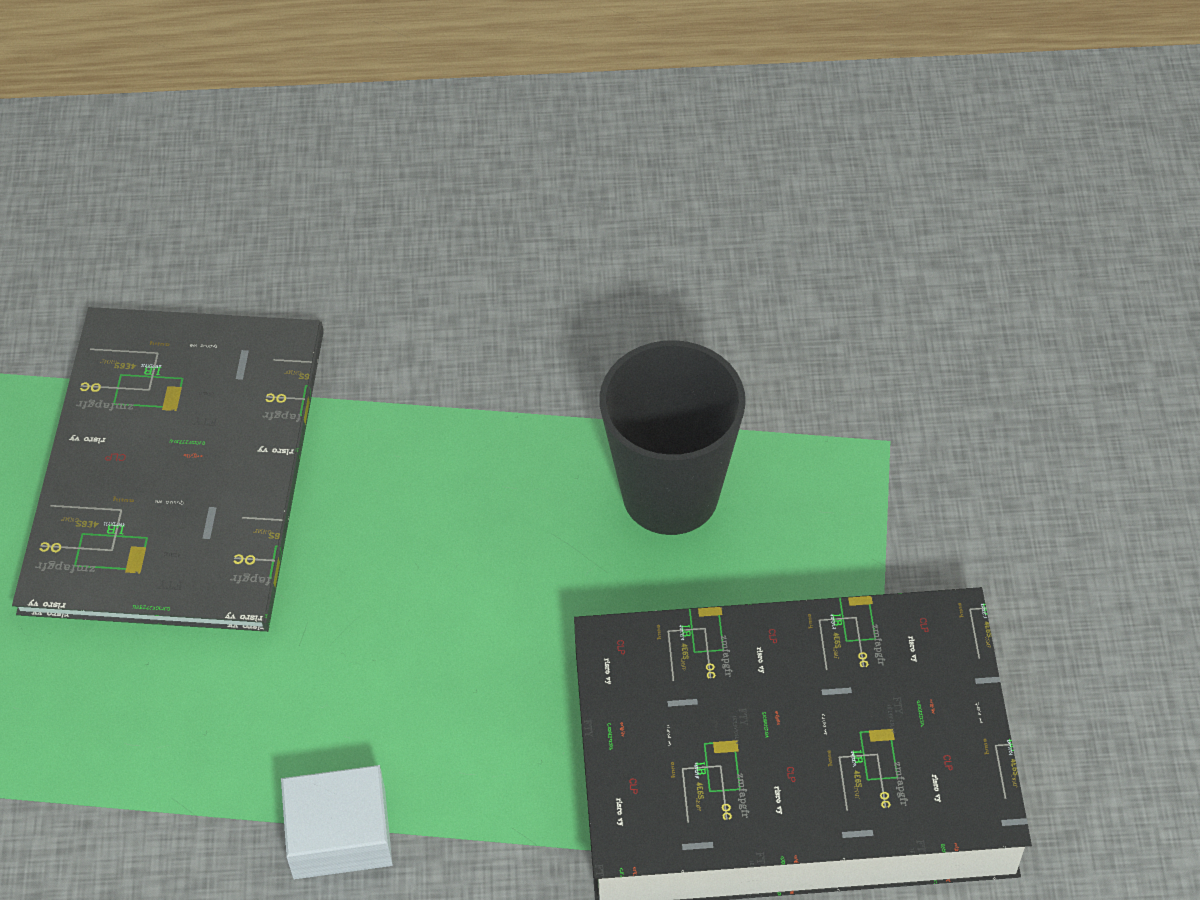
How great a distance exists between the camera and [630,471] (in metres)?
1.037

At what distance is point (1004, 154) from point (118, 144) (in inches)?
18.37

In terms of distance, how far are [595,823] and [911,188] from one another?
1.335 ft

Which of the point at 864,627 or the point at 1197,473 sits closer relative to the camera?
the point at 864,627

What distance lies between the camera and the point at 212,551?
3.512 feet

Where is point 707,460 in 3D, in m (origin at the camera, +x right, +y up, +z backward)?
(0.047, -0.005, -1.021)

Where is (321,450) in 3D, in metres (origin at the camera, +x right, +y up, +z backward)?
(-0.134, 0.000, -1.112)

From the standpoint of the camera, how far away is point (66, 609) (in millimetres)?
1055

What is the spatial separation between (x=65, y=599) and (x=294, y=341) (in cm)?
17.3

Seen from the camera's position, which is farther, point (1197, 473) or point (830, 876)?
point (1197, 473)

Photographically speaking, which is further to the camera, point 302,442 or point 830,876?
point 302,442

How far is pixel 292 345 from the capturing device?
1.136 m

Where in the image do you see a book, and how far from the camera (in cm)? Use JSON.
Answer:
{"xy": [172, 470], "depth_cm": 109.6}

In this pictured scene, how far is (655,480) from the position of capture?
1.032 meters

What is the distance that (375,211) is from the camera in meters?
1.195

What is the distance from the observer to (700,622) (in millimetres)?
1018

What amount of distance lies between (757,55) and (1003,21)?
0.269 m

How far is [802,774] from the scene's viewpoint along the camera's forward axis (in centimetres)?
97.7
